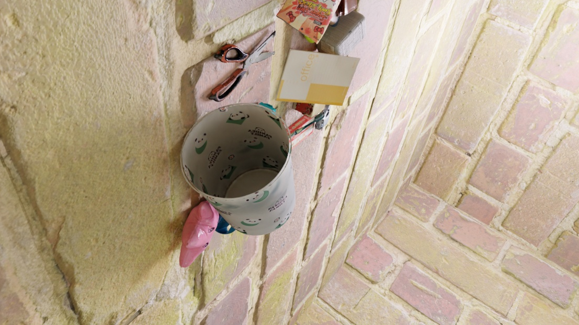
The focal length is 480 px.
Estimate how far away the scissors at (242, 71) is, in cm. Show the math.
Edge pixels: (209, 94), (274, 35)
Actual size across the view ≈ 19.1 cm
Size in pixels = √((274 - 209)² + (94 - 35)²) = 88 px
Distance = focal length × actual size / size in pixels = 480 × 19.1 / 88 = 104.2 cm
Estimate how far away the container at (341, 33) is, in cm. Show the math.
Edge pixels: (361, 14), (326, 53)
Actual size across the view ≈ 14.0 cm
Size in pixels = √((361 - 326)² + (53 - 14)²) = 52 px
Distance = focal length × actual size / size in pixels = 480 × 14.0 / 52 = 129.2 cm
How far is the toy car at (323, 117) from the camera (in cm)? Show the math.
Edge pixels: (325, 105), (322, 129)
Actual size across the view ≈ 7.6 cm
Size in pixels = √((325 - 322)² + (129 - 105)²) = 24 px
Distance = focal length × actual size / size in pixels = 480 × 7.6 / 24 = 152.0 cm
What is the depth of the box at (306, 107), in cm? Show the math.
Edge pixels: (316, 49), (307, 115)
Actual size across the view ≈ 18.7 cm
Size in pixels = √((316 - 307)² + (115 - 49)²) = 67 px
Distance = focal length × actual size / size in pixels = 480 × 18.7 / 67 = 134.0 cm
